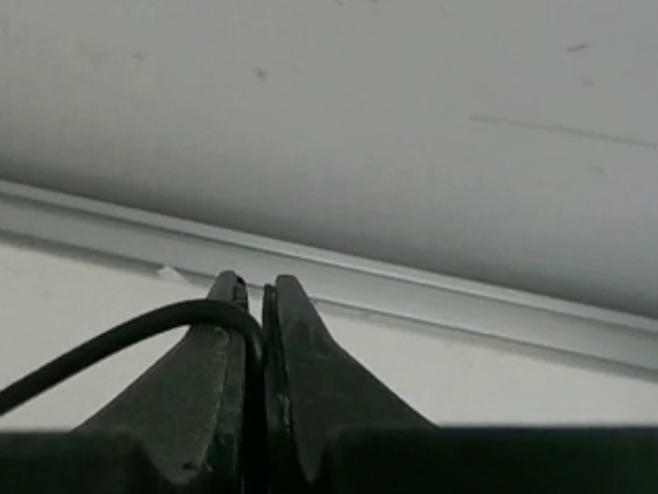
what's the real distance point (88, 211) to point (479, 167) Somewhere around 28.1cm.
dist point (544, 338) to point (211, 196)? Straight line: 26.2cm.
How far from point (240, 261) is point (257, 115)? 12.4cm
